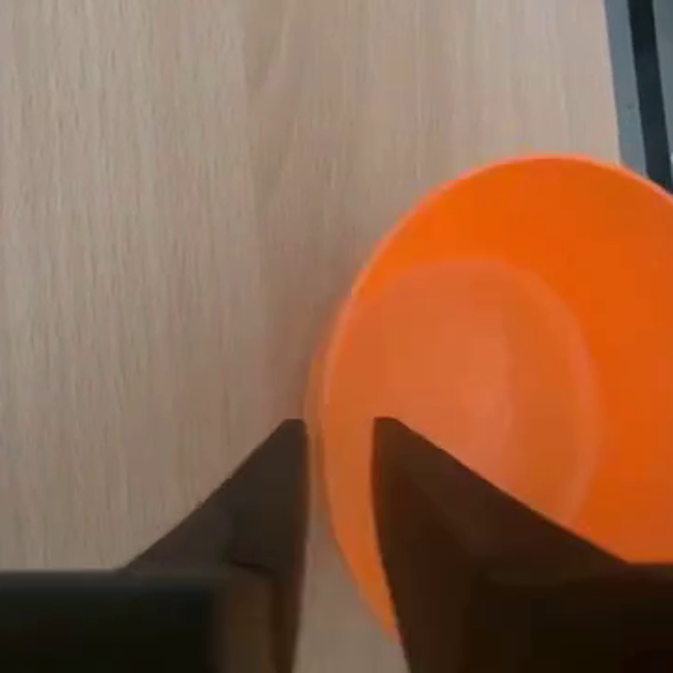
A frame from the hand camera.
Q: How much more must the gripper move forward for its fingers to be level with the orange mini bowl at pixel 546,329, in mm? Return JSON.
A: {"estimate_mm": 63}
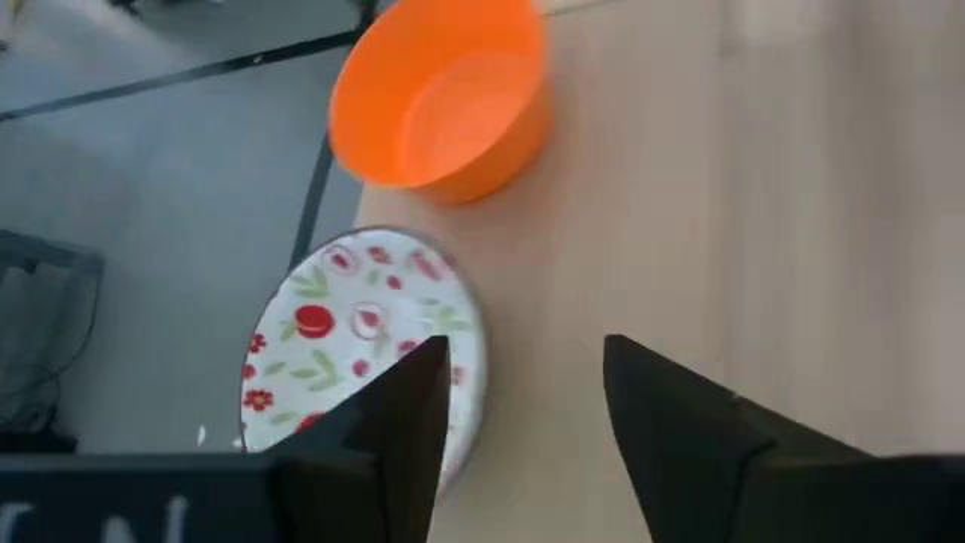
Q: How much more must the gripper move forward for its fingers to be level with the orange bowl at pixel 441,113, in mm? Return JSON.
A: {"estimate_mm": 186}
